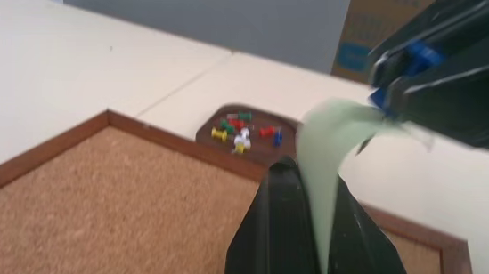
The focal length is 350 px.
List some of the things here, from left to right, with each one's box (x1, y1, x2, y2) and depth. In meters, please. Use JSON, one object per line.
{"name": "brown wooden tray", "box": [195, 104, 298, 167], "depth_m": 0.289}
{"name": "yellow push pin", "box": [211, 127, 228, 141], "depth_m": 0.293}
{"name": "red push pin", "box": [259, 126, 280, 137], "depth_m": 0.313}

